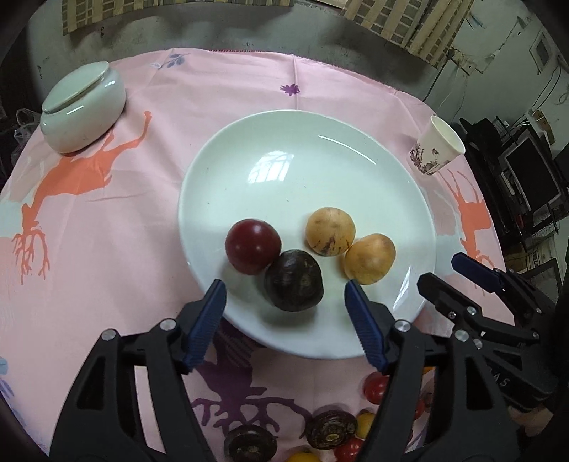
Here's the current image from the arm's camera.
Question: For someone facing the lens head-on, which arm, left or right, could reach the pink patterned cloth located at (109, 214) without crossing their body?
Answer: Right.

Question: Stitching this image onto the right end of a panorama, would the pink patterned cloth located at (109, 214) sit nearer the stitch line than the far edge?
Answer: Yes.

